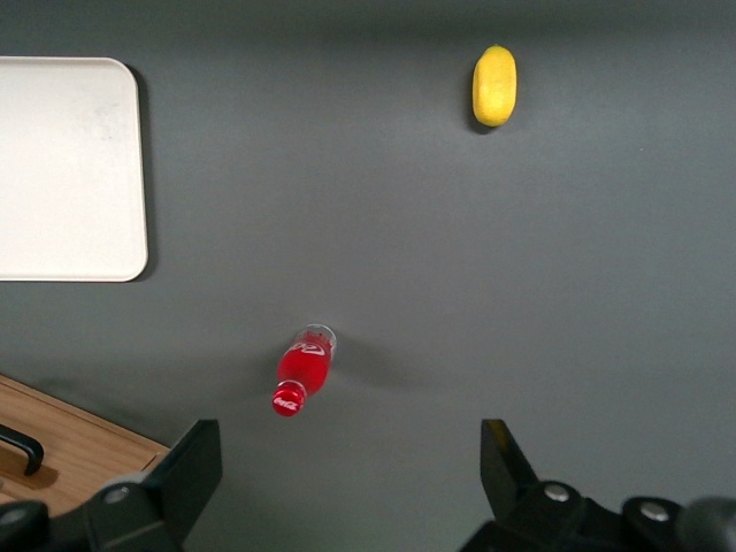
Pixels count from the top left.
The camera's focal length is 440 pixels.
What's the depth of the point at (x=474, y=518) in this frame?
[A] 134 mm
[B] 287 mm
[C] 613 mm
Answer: [C]
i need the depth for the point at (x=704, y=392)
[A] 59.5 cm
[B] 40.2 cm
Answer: [A]
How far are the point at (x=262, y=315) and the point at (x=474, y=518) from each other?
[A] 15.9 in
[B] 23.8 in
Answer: [A]
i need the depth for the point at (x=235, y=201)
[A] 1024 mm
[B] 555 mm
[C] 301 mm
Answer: [B]
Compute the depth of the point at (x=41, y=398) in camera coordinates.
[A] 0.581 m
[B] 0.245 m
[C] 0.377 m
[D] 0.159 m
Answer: [A]
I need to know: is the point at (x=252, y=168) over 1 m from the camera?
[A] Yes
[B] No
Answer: [B]
